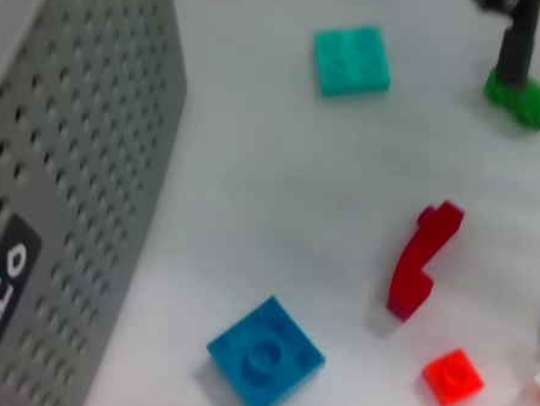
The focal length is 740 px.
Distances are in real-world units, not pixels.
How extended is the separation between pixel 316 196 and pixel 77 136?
0.125 m

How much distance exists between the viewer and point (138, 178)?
0.879 feet

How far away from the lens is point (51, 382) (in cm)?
22.8

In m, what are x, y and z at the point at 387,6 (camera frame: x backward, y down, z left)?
(-0.358, -0.096, -0.057)

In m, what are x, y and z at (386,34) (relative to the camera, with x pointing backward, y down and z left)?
(-0.350, -0.080, -0.055)

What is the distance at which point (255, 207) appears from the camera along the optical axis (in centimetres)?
30.9

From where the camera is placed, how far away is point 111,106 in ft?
0.763

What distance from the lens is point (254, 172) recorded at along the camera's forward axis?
31.7 cm

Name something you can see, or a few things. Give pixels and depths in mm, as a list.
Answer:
- green block (523, 100): 316 mm
- teal block (352, 60): 332 mm

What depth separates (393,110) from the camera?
0.330m

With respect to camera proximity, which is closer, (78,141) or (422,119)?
(78,141)

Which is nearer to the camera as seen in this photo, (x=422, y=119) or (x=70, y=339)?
(x=70, y=339)

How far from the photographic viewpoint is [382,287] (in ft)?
0.954

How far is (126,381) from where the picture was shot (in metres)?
0.278

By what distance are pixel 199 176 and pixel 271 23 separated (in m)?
0.090

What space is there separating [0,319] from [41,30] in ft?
0.238

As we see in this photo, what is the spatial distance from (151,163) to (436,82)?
0.139 meters
